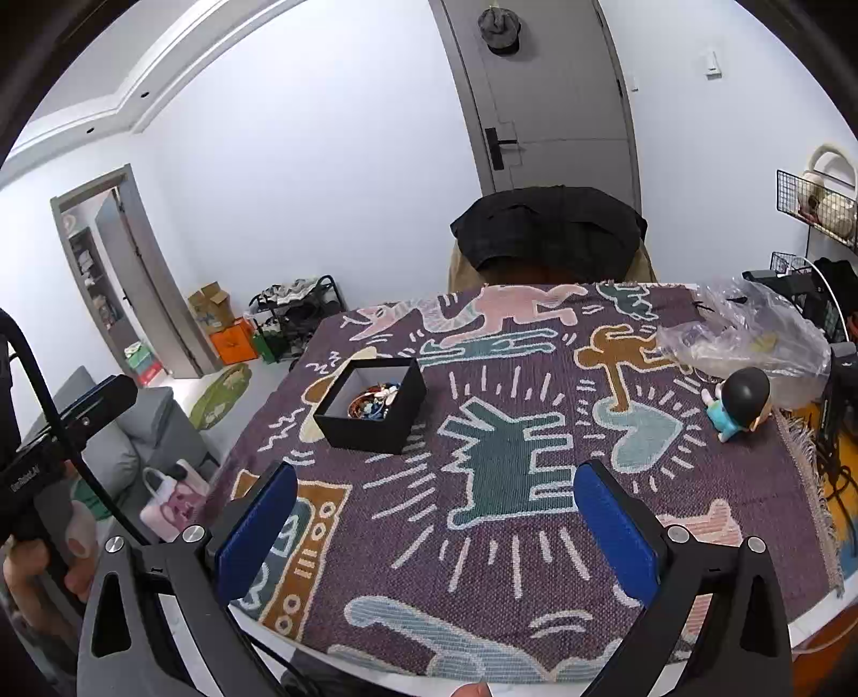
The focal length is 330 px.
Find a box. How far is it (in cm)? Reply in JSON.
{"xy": [389, 434], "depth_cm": 36.2}
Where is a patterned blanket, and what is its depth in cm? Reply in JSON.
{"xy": [451, 557], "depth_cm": 26.6}
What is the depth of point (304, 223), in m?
1.82
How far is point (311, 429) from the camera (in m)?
0.46
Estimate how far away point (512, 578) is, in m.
0.24
